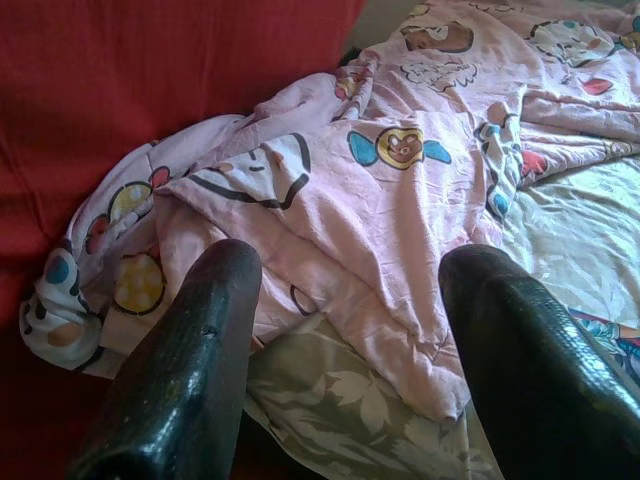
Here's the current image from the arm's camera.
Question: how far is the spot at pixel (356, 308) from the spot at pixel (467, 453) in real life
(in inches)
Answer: Best guess: 7.0 in.

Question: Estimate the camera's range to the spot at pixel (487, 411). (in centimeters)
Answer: Maybe 7.9 cm.

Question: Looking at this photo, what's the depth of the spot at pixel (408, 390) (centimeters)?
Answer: It's about 40.2 cm away.

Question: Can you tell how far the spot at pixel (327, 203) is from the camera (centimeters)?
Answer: Its depth is about 47.0 cm.

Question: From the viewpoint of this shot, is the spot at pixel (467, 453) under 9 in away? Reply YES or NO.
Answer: NO.

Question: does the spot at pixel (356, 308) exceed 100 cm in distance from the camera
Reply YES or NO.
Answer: NO.

